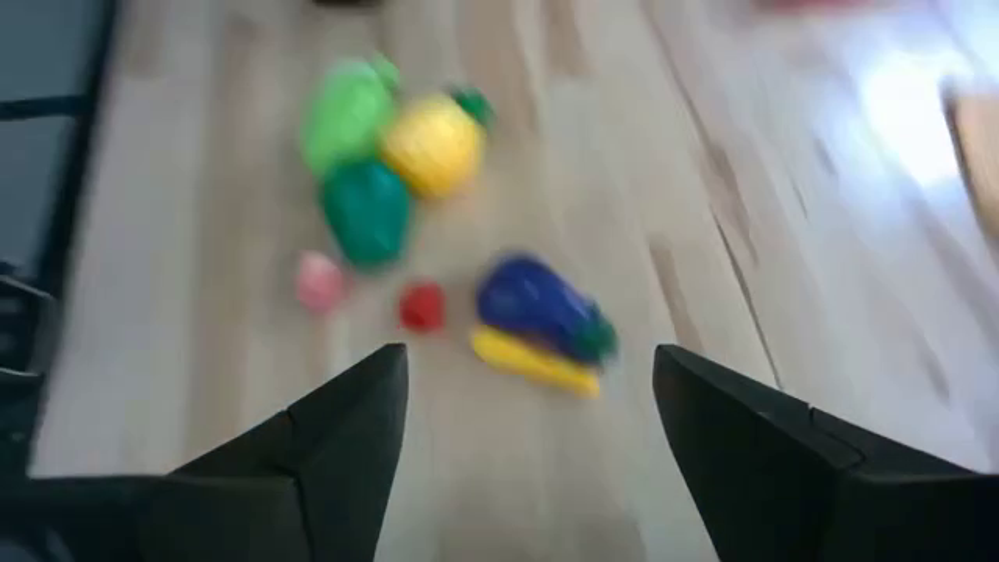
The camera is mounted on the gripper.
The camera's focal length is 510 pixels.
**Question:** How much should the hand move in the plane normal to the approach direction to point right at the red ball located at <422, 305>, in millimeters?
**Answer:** 47 mm left, then 45 mm down

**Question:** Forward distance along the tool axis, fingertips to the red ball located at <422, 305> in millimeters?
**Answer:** 136 mm

